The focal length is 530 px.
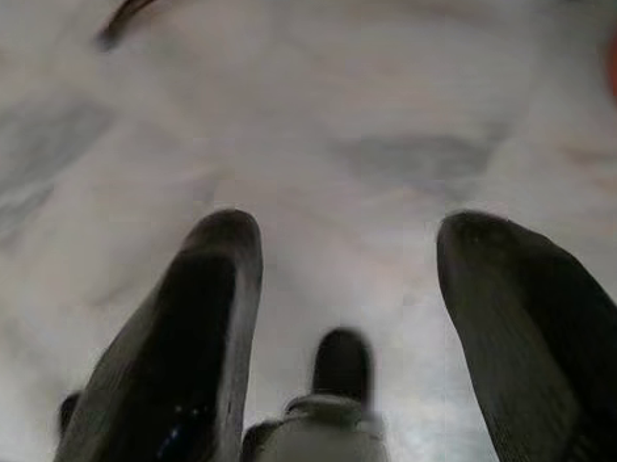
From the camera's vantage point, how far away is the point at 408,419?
616 mm

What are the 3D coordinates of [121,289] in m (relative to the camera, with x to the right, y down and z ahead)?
(-0.243, 0.076, 0.679)

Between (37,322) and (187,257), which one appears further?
(37,322)

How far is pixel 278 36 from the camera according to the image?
73.3 centimetres

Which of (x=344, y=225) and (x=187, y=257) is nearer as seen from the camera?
(x=187, y=257)

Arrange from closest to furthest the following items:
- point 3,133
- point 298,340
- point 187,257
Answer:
point 187,257, point 298,340, point 3,133

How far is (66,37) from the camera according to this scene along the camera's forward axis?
74.3 cm

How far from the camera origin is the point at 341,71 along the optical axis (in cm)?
72.3

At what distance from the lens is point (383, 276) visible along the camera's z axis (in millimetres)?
644

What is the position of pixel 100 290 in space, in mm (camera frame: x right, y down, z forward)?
(-271, 78, 680)

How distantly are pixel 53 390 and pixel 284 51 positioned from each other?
0.54 m

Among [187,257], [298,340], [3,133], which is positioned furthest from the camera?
[3,133]

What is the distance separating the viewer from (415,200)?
2.172 feet

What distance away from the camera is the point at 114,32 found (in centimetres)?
71.6

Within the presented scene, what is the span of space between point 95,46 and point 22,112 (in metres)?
0.14

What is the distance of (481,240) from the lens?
84 mm

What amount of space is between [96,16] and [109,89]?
116mm

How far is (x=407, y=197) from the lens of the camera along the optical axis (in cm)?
66.4

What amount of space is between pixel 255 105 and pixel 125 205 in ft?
0.74

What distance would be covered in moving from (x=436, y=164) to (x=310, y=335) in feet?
0.86

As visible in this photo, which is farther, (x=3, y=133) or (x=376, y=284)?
(x=3, y=133)

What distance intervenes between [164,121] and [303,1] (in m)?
0.26

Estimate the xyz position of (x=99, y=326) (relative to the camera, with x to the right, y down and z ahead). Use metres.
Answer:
(-0.267, 0.121, 0.668)
